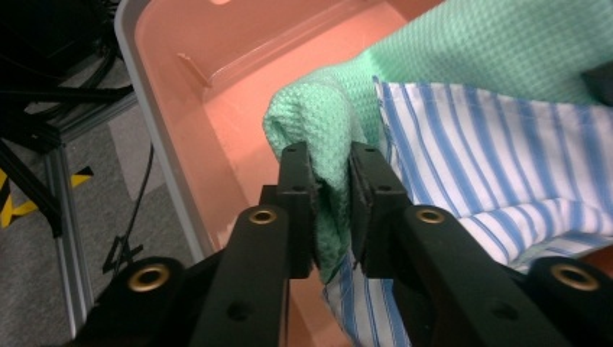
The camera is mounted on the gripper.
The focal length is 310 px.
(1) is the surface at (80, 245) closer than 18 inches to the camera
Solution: No
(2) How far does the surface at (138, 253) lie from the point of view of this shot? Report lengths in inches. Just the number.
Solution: 39.3
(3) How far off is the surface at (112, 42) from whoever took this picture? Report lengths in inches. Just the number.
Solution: 52.5
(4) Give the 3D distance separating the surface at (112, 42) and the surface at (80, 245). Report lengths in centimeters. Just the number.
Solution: 85.5
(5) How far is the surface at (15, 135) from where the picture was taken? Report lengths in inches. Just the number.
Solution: 43.7
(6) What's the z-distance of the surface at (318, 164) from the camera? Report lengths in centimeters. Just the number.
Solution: 9.6
